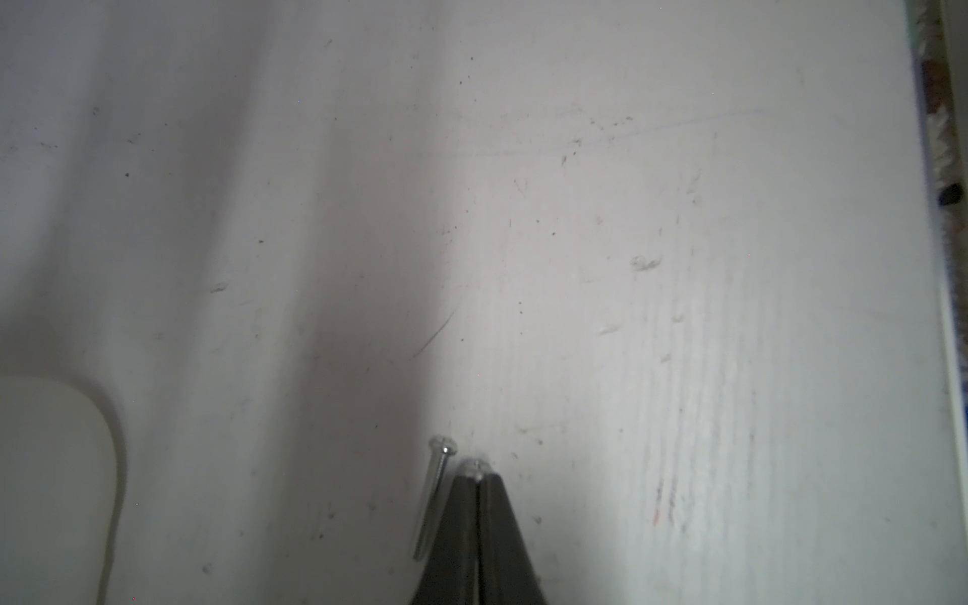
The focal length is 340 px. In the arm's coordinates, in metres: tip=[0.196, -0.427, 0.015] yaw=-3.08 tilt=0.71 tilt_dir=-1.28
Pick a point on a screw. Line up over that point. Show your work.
Screw: pixel (441, 444)
Spot straight below the gripper: (483, 479)
Error right in the picture ≈ -0.012 m
Error up in the picture ≈ 0.009 m
Picture right, in the arm's axes = (cos(yaw), sin(yaw)) = (cos(-3.08), sin(-3.08)) = (-0.998, -0.062)
Picture up, in the arm's axes = (-sin(yaw), cos(yaw)) = (0.062, -0.998)
Move = error right × picture right + error up × picture up = -0.012 × (-0.998, -0.062) + 0.009 × (0.062, -0.998) = (0.013, -0.008) m
Goal = tip + move = (0.196, -0.427) + (0.013, -0.008) = (0.209, -0.435) m
Distance to move = √(0.013² + (-0.008)²) = 0.015 m
Lined up before moving (within 0.02 m)? 0.015 < 0.02, so yes
